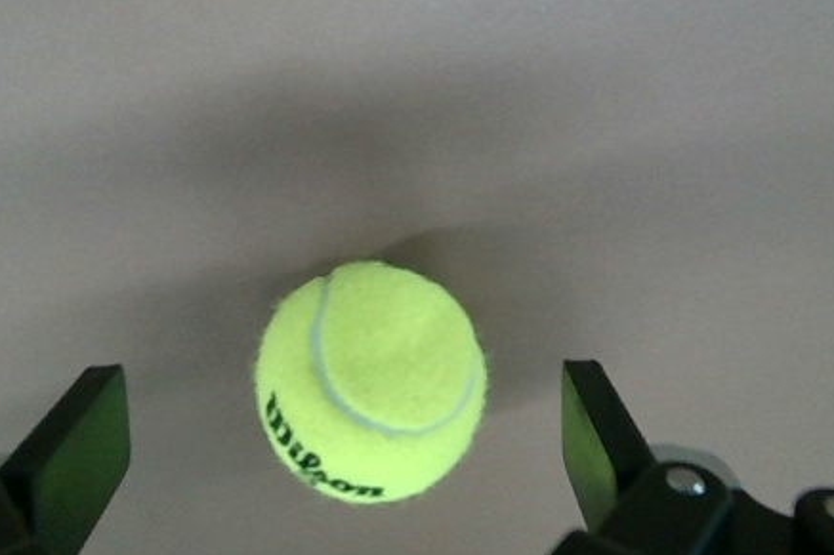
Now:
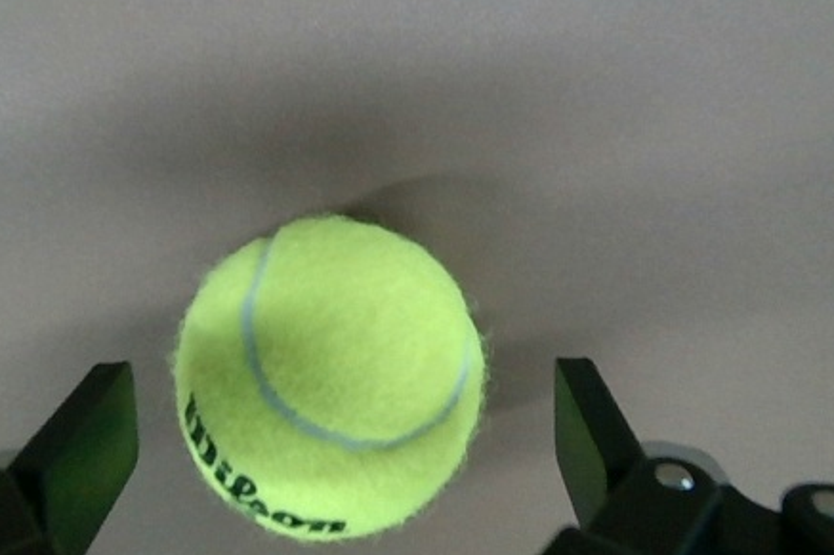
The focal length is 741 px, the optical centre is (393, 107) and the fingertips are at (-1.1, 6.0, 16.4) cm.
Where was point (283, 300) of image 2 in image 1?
[342, 327]
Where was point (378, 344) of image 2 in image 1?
[410, 360]
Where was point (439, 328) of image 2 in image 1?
[454, 350]
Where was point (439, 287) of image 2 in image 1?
[454, 318]
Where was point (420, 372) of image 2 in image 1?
[440, 382]
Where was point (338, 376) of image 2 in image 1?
[382, 383]
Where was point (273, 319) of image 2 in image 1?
[335, 341]
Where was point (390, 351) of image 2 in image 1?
[418, 366]
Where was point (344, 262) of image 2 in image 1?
[386, 299]
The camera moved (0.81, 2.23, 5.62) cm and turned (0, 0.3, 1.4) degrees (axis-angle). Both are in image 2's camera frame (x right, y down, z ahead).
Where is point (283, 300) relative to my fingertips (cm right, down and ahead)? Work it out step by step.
Match in image 1: (342, 327)
Lens distortion: small
With the camera's turn undone = (342, 327) rotated by (0, -0.3, -1.4) degrees = (343, 328)
Parallax in x = 343 - 283 = 60 px
Pixels from centre = 343 - 393 = -50 px
Depth = (focal length * move right - pixels from centre * move ahead) / parallax = (741 * 0.81 - (-50) * 5.62) / 60 = (600.21 - (-281)) / 60 = 881.21 / 60 = 14.7 cm
Right of the camera = (x - centre x) * depth / focal length = (283 - 393) * 14.7 / 741 = -2.2 cm
Down from the camera = (y - centre y) * depth / focal length = (300 - 107) * 14.7 / 741 = 3.8 cm
From the fingertips = (right, down, depth) - fingertips = (-2.2, 3.8, 14.7) - (-1.1, 6.0, 16.4) = (-1.1, -2.2, -1.7) cm
Between the fingers? no
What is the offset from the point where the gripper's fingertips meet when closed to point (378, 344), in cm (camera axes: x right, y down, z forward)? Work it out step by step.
Match in image 1: (410, 360)
Lens distortion: small
With the camera's turn undone = (410, 360) rotated by (0, -0.3, -1.4) degrees = (412, 360)
Parallax in x = 412 - 378 = 34 px
Pixels from centre = 412 - 393 = 19 px
Depth = (focal length * move right - pixels from centre * move ahead) / parallax = (741 * 0.81 - 19 * 5.62) / 34 = (600.21 - 106.78) / 34 = 493.43 / 34 = 14.5 cm
Right of the camera = (x - centre x) * depth / focal length = (378 - 393) * 14.5 / 741 = -0.3 cm
Down from the camera = (y - centre y) * depth / focal length = (344 - 107) * 14.5 / 741 = 4.6 cm
From the fingertips = (right, down, depth) - fingertips = (-0.3, 4.6, 14.5) - (-1.1, 6.0, 16.4) = (0.8, -1.4, -1.9) cm
Between the fingers? maybe
